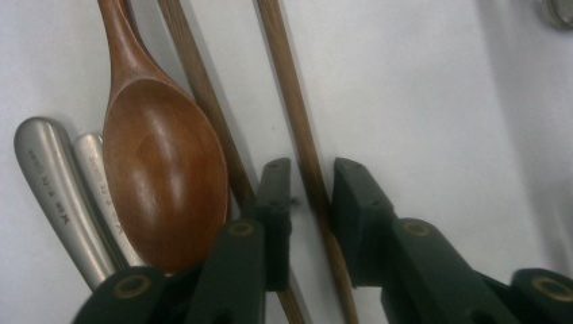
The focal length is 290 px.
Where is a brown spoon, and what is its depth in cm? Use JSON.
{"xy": [164, 159], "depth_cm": 8.6}
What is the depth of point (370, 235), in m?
0.07
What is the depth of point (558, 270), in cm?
11.4
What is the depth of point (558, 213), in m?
0.11
